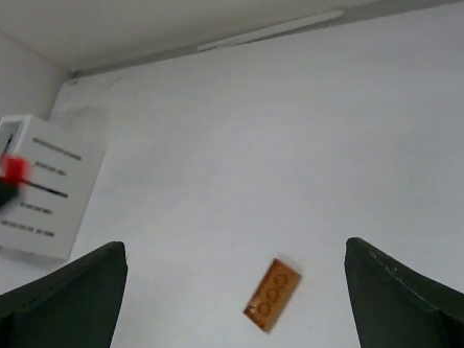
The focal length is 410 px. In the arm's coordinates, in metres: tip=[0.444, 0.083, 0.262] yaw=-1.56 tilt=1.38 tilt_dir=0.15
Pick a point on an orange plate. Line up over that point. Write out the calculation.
Orange plate: pixel (272, 296)
Where the gripper would land: (418, 328)
Offset right in the picture ≈ -0.130 m
Offset up in the picture ≈ 0.043 m
Picture right, in the arm's axes = (cos(yaw), sin(yaw)) = (cos(-1.56), sin(-1.56)) = (0.011, -1.000)
Picture up, in the arm's axes = (-sin(yaw), cos(yaw)) = (1.000, 0.011)
Move = offset right × picture right + offset up × picture up = -0.130 × (0.011, -1.000) + 0.043 × (1.000, 0.011) = (0.042, 0.130) m
Target = tip + move = (0.444, 0.083) + (0.042, 0.130) = (0.486, 0.213) m
Distance to move = √(0.042² + 0.130²) = 0.137 m
Lined up to begin with (within 0.02 m)? 0.137 ≥ 0.02, so no
